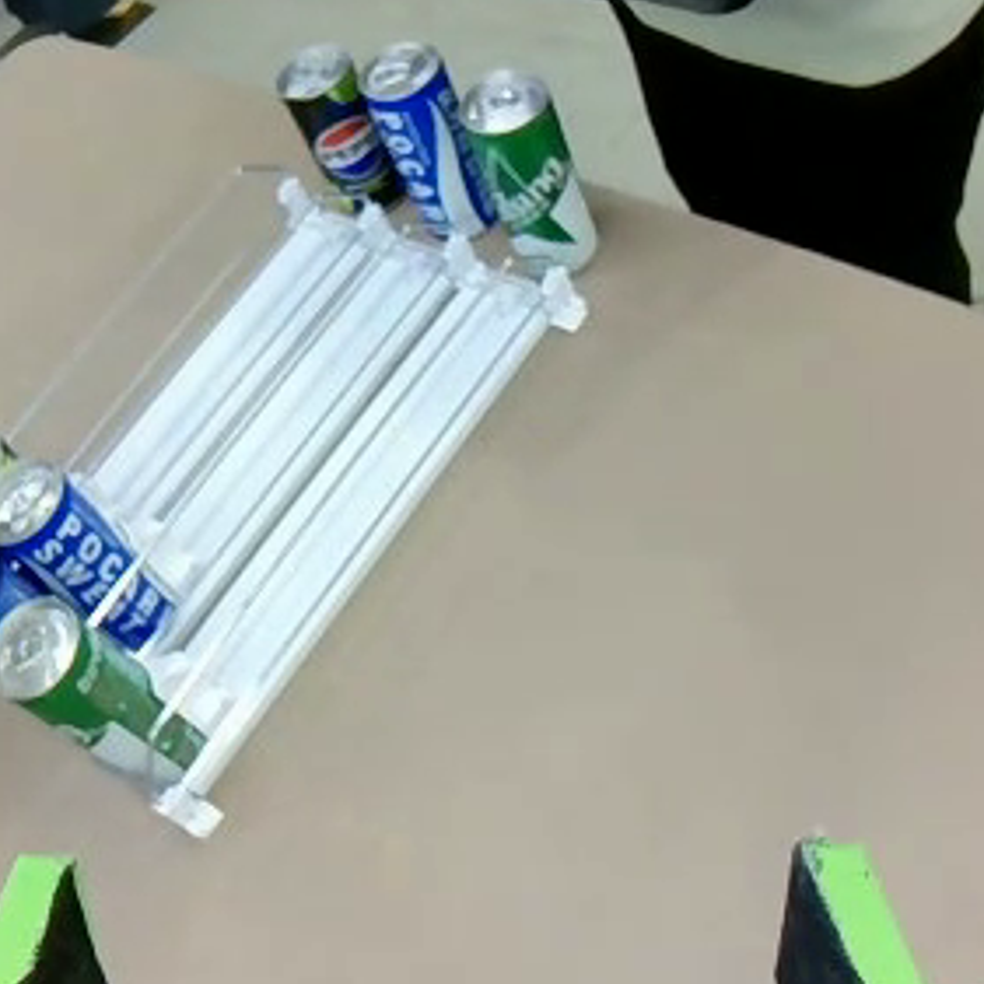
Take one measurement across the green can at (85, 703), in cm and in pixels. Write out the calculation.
Actual size ~ 4.6 cm
Opposite edges: (64, 730), (125, 657)
Apparent size = sqrt((125 - 64)**2 + (730 - 657)**2) = 95 px
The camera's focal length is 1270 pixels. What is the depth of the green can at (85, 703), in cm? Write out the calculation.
Distance = focal length * actual size / apparent size = 1270 * 4.6 / 95 = 61.5 cm
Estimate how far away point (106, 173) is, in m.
0.986
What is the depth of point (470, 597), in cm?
67.9
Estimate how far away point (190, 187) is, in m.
0.940
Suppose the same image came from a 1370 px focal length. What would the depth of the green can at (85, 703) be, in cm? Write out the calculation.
Distance = focal length * actual size / apparent size = 1370 * 4.6 / 95 = 66.3 cm
